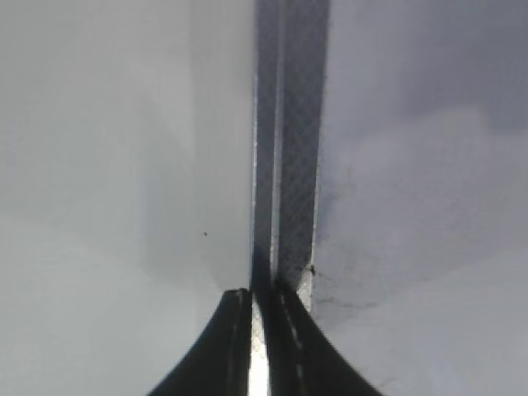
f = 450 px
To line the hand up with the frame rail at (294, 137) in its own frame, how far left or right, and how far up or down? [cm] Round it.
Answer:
1 cm to the right, 5 cm up
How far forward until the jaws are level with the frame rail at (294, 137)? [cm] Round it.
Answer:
about 2 cm
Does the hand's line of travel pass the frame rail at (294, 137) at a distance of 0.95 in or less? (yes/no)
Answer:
no
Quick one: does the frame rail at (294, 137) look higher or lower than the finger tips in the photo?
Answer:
higher
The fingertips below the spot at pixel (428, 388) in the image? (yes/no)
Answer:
no
